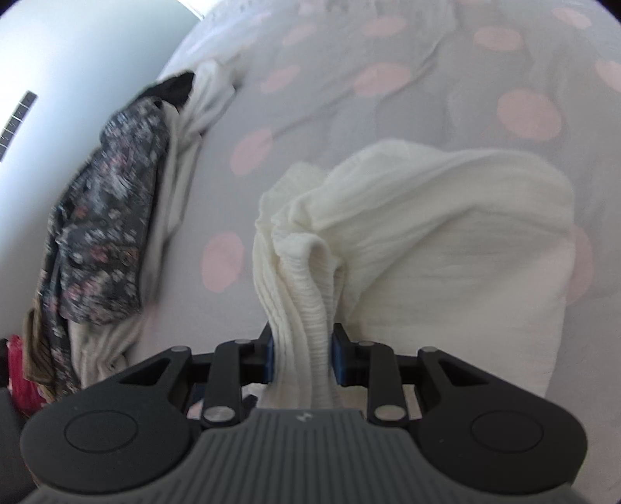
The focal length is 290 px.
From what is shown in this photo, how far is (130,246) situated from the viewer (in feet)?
1.125

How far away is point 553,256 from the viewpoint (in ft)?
0.461

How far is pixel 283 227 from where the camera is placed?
142mm

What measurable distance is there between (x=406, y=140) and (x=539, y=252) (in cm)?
16.3

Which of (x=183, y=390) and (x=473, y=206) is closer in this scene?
(x=183, y=390)

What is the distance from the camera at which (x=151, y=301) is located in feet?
1.238

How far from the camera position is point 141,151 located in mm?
362

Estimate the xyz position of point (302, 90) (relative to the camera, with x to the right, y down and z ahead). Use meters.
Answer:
(-0.004, -0.234, 0.355)

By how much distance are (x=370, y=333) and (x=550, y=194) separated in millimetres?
163

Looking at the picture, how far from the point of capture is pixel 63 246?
1.096ft

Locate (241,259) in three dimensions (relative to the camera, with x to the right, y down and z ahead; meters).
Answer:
(-0.068, -0.002, 0.315)

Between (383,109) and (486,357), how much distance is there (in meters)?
0.259

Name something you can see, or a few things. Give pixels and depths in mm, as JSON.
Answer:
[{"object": "white crinkled garment", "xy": [446, 240], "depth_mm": 169}]

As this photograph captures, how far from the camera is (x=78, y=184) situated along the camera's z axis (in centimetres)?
40.0

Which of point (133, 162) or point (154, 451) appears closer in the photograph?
point (154, 451)

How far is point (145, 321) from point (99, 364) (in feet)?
0.358

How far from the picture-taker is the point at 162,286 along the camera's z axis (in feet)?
1.255
